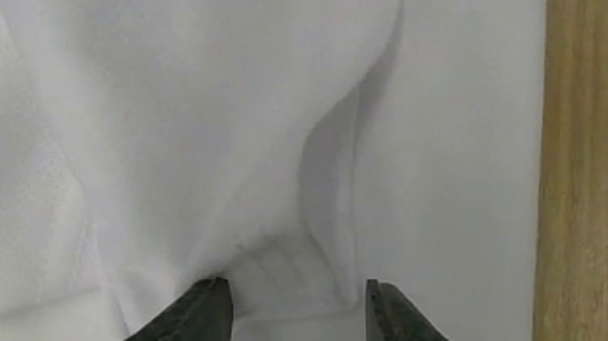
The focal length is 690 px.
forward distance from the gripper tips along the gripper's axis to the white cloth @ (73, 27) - 0.037 meters
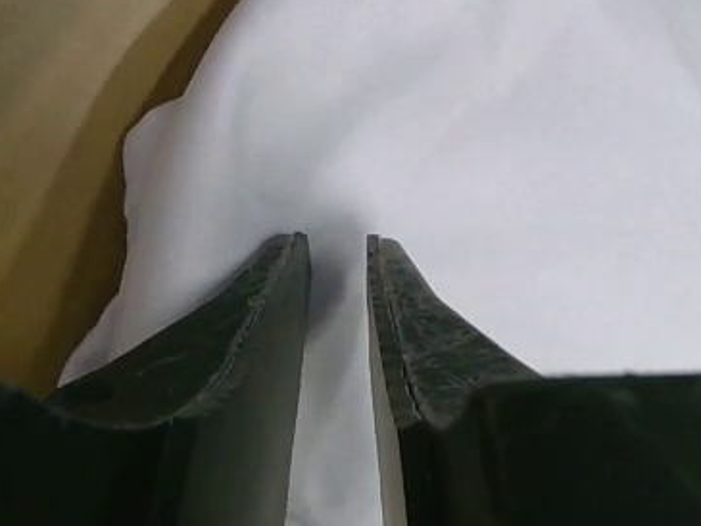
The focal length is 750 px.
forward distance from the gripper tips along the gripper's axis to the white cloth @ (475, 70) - 0.054 meters
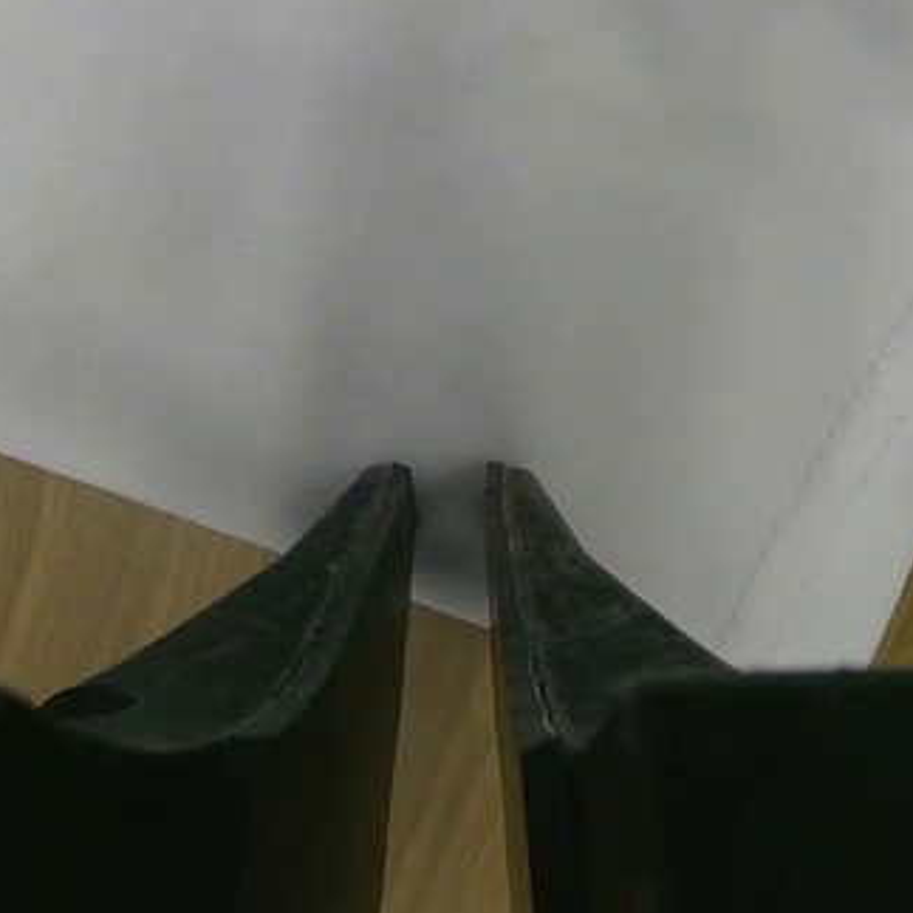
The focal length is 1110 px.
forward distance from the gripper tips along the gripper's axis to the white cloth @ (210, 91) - 0.027 meters
